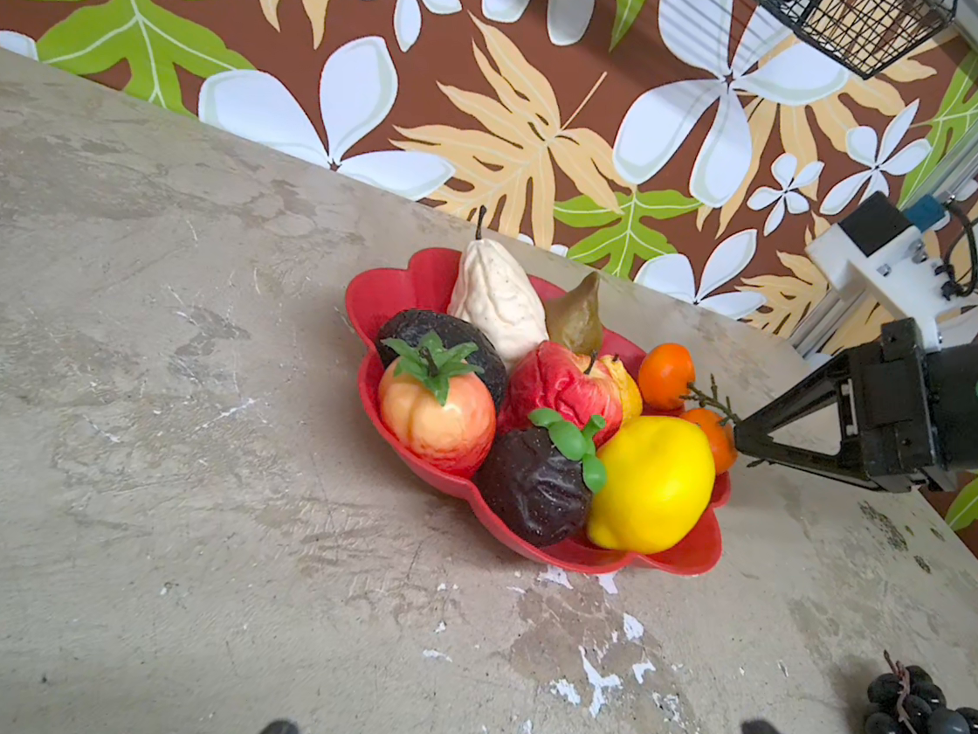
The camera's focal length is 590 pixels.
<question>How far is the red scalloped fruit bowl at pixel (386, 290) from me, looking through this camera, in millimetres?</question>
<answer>344mm</answer>
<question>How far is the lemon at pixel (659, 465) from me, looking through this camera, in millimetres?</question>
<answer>307mm</answer>
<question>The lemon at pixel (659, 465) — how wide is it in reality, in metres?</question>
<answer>0.056m</answer>
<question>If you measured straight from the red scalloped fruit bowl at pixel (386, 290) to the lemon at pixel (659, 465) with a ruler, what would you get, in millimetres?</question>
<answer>181mm</answer>
